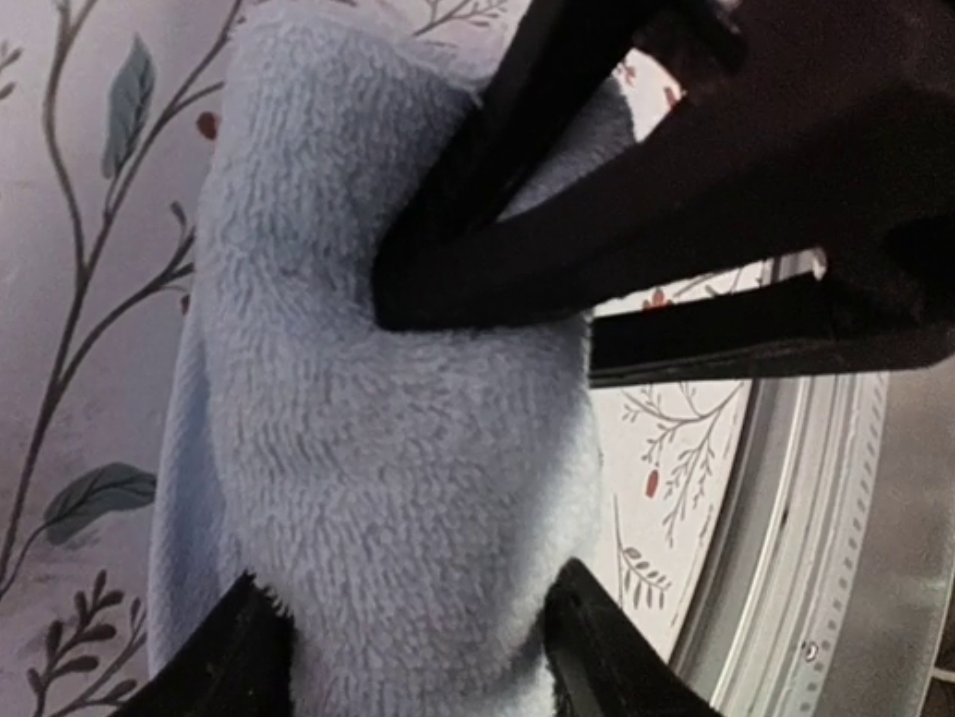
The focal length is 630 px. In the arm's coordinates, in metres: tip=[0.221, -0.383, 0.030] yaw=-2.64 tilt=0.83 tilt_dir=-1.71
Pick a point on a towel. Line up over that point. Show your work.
Towel: pixel (401, 481)
Spot straight below the gripper: (415, 587)
Gap right in the picture ~ -0.010 m
Gap up in the picture ~ 0.021 m
Picture right, in the arm's axes = (cos(yaw), sin(yaw)) = (cos(-2.64), sin(-2.64)) = (-0.877, -0.481)
Picture up, in the arm's axes = (-sin(yaw), cos(yaw)) = (0.481, -0.877)
Move = gap right * picture right + gap up * picture up = -0.010 * (-0.877, -0.481) + 0.021 * (0.481, -0.877) = (0.019, -0.014) m
Target = tip + move = (0.221, -0.383) + (0.019, -0.014) = (0.240, -0.397) m
Length of the move = sqrt(0.019**2 + (-0.014)**2) = 0.024 m
Lined up already (within 0.02 m)? 0.024 >= 0.02, so no
